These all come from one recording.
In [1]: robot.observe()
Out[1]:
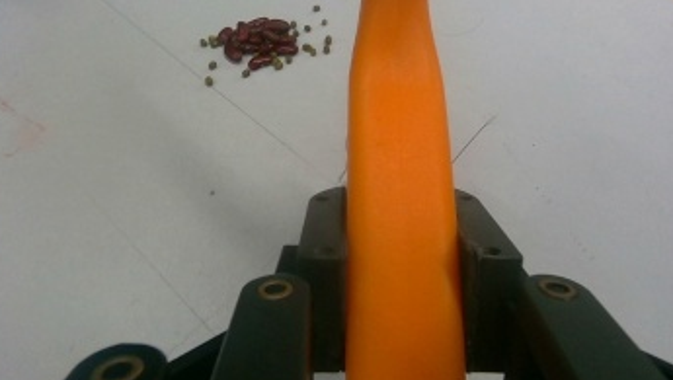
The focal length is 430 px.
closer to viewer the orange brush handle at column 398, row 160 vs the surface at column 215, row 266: orange brush handle at column 398, row 160
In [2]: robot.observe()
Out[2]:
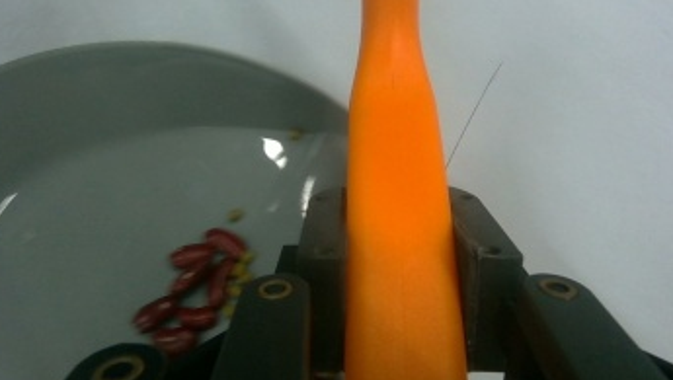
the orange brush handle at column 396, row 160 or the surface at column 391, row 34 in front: orange brush handle at column 396, row 160
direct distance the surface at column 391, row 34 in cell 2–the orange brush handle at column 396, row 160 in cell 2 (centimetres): 4.2
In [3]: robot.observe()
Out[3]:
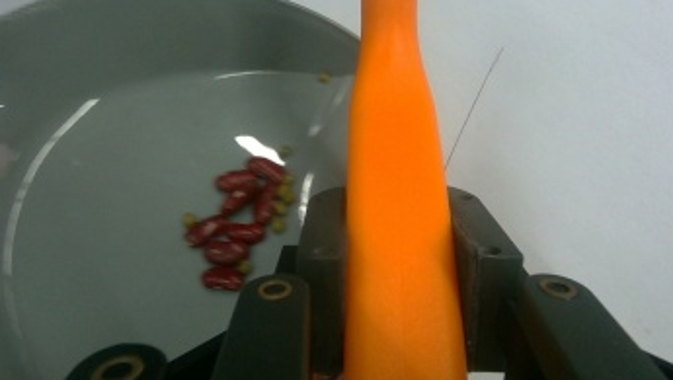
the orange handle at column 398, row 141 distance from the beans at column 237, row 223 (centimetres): 8.5
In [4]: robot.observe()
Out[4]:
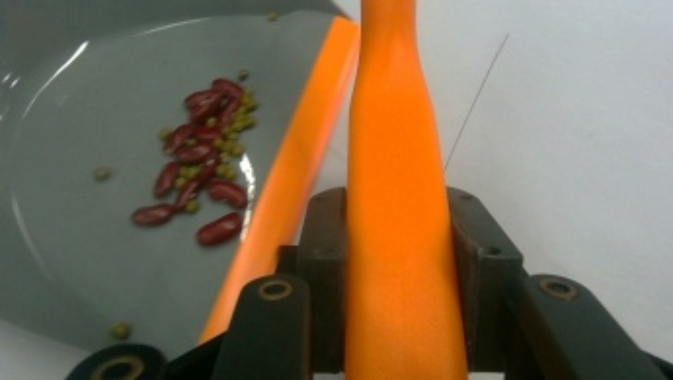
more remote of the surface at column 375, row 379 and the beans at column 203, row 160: beans at column 203, row 160
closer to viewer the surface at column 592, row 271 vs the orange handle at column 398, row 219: orange handle at column 398, row 219
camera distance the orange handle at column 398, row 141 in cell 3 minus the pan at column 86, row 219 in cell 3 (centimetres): -6.4
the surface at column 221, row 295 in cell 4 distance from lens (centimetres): 14.7
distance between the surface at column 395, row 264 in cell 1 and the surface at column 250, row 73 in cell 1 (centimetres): 21.4
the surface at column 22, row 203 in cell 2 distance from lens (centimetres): 17.2
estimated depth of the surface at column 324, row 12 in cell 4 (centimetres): 22.3
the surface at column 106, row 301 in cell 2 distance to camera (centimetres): 15.2
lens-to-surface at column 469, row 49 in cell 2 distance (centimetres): 19.7
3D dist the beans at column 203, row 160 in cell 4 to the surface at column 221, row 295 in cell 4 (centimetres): 5.7
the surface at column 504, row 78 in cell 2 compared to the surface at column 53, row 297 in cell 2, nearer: surface at column 53, row 297 in cell 2
